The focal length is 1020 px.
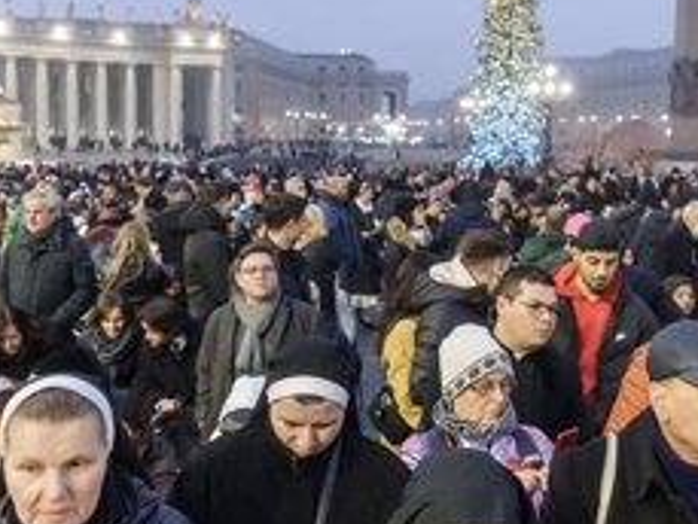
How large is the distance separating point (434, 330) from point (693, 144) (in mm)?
35198

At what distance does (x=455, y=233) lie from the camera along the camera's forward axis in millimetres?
10583

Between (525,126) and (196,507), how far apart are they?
100 feet

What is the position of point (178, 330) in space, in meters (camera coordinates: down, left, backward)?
(0.42, 1.05, -6.48)

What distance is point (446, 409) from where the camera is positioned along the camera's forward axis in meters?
3.58

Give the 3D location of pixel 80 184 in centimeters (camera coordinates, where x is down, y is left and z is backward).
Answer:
(-172, 580, -2259)

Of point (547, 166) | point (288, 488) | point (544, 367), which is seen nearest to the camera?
point (288, 488)

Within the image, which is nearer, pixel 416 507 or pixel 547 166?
pixel 416 507

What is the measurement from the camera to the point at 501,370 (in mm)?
3455

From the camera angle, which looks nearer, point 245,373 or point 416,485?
point 416,485

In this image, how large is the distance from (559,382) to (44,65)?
3045 inches

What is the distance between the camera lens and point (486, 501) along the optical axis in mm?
2190

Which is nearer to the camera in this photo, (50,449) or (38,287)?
(50,449)

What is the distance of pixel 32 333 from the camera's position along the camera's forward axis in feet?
19.0

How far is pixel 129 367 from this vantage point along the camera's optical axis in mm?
6424

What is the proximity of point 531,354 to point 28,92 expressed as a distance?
265 ft

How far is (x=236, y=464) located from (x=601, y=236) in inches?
109

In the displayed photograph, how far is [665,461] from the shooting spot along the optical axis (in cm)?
251

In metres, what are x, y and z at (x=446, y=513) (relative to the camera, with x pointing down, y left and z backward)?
(0.53, -0.21, -2.19)

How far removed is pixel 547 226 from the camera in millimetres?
10090

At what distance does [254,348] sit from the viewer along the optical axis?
5443 millimetres

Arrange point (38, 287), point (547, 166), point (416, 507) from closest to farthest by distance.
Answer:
point (416, 507)
point (38, 287)
point (547, 166)

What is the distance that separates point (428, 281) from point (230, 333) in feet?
3.87
